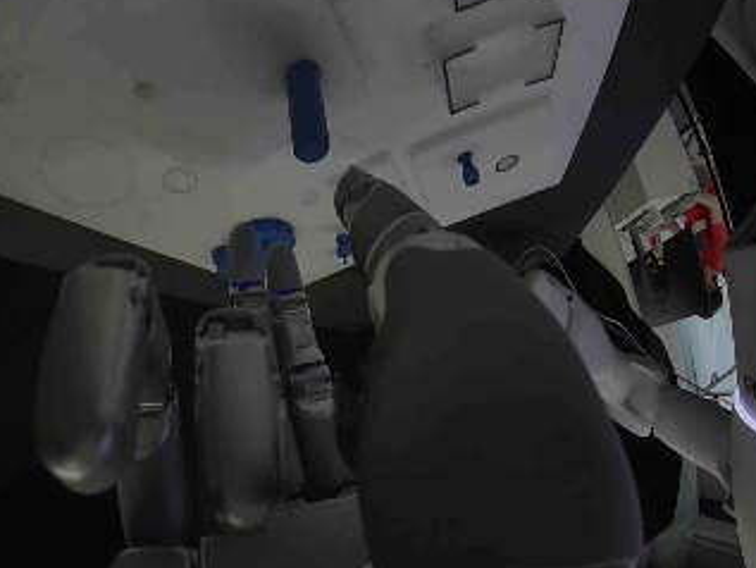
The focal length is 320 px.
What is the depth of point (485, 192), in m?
0.306
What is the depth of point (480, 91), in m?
0.159
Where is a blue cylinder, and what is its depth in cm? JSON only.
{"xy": [301, 79], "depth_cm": 12.6}
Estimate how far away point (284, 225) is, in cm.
27.1
